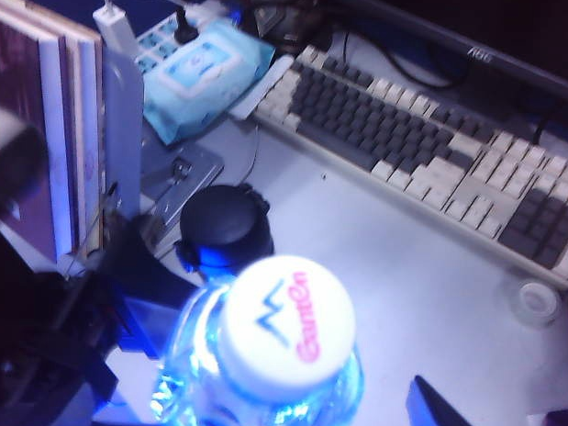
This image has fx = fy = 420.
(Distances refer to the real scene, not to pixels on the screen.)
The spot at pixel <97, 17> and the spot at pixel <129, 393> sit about 50.8 centimetres from each other.
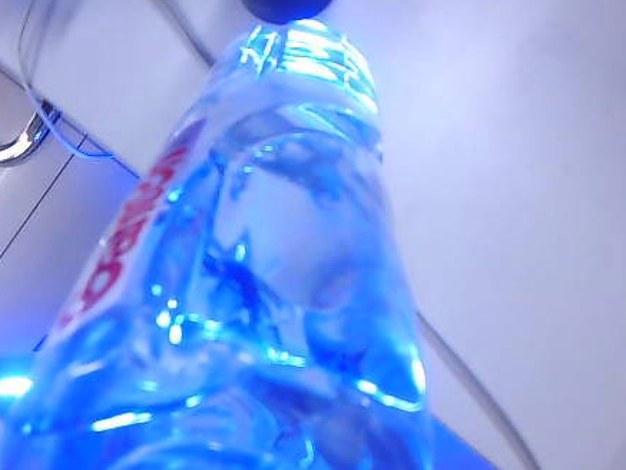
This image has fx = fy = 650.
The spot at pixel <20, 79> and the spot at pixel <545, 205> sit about 33.8 centimetres from each other.
